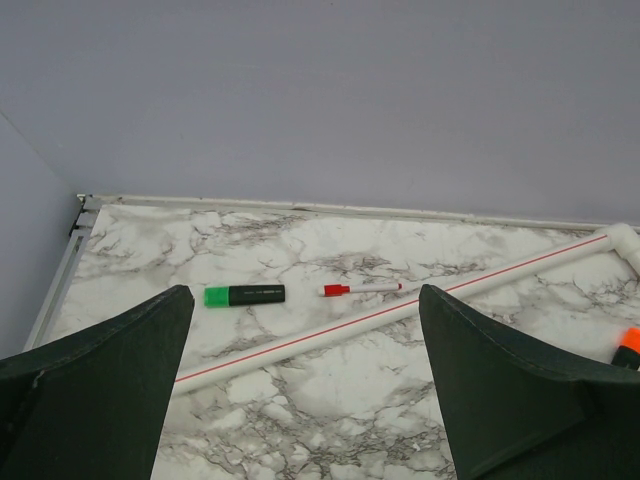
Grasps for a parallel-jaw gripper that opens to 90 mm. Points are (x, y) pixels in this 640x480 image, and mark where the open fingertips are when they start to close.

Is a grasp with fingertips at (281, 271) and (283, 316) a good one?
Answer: No

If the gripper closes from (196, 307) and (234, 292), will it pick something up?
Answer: No

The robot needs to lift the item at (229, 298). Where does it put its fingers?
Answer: [[245, 281], [246, 313]]

